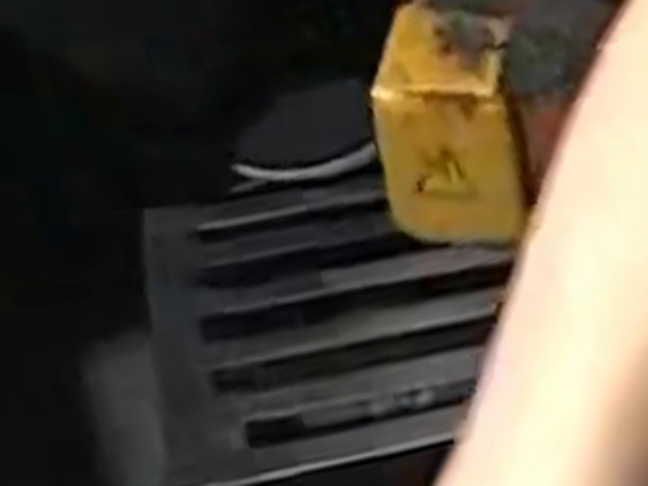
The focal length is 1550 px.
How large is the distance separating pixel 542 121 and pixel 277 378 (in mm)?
282

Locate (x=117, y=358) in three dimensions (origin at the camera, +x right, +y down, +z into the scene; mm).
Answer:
(-154, 86, 1196)

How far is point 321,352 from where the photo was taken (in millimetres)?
1176

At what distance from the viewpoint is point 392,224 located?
4.129ft

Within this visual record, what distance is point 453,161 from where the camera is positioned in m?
1.195

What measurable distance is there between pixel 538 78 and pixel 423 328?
0.212 m

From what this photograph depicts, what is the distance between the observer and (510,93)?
117.4 cm

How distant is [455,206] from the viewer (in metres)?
1.219

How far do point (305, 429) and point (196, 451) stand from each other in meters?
0.078

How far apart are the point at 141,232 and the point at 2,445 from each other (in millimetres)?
186

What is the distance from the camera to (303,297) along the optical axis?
47.93 inches

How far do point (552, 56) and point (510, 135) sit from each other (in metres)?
0.071

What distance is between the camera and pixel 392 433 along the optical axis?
1.141 meters

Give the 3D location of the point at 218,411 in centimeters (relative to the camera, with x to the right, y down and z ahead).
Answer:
(-7.5, 12.1, 114.1)

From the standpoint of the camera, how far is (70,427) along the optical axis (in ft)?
3.929

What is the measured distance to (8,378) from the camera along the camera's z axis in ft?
3.862

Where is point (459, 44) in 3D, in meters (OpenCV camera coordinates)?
(0.106, -0.155, 1.202)
